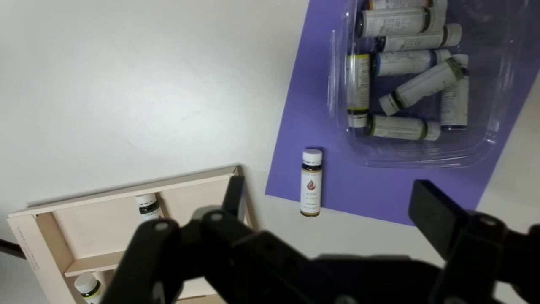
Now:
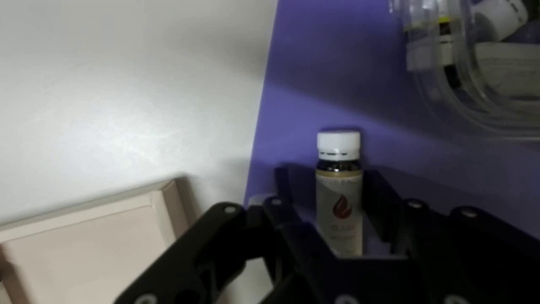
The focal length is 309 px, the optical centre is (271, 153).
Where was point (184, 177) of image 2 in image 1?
[240, 165]
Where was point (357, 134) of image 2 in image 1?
[320, 153]
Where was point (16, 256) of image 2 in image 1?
[165, 195]
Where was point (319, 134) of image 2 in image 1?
[303, 151]
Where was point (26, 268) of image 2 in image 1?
[169, 201]
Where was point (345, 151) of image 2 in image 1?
[314, 161]
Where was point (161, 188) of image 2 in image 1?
[233, 172]
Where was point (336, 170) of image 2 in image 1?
[309, 169]
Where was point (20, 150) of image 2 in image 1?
[168, 150]
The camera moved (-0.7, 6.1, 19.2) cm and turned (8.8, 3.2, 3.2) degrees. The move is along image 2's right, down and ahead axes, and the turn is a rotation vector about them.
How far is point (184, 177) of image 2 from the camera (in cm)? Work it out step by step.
Same point in image 1: (240, 165)
Lens distortion: small
Corrected for the turn = (240, 165) rotated by (-8.8, -3.2, -3.2) degrees = (224, 216)
Disparity in x = 224 - 184 = 40 px
Pixels from centre = 224 - 271 = -47 px
Depth = (focal length · move right - pixels from centre · move ahead) / disparity = (309 · (-0.7) - (-47) · 19.2) / 40 = (-216.3 - (-902.4)) / 40 = 686.1 / 40 = 17.2 cm
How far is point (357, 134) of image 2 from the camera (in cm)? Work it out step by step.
Same point in image 1: (320, 153)
Lens distortion: small
Corrected for the turn = (320, 153) rotated by (-8.8, -3.2, -3.2) degrees = (304, 198)
Disparity in y = 198 - 134 = 64 px
Pixels from centre = 198 - 153 = 45 px
Depth = (focal length · move down - pixels from centre · move ahead) / disparity = (309 · 6.1 - 45 · 19.2) / 64 = (1884.9 - 864) / 64 = 1020.9 / 64 = 16.0 cm
